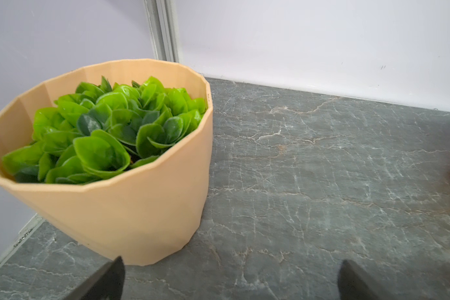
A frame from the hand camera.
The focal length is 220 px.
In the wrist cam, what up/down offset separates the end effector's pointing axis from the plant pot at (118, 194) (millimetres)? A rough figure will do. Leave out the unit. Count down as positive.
-23

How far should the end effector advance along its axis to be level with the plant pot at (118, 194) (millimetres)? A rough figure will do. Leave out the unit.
22

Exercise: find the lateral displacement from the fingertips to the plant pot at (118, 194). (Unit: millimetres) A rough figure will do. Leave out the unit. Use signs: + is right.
-50

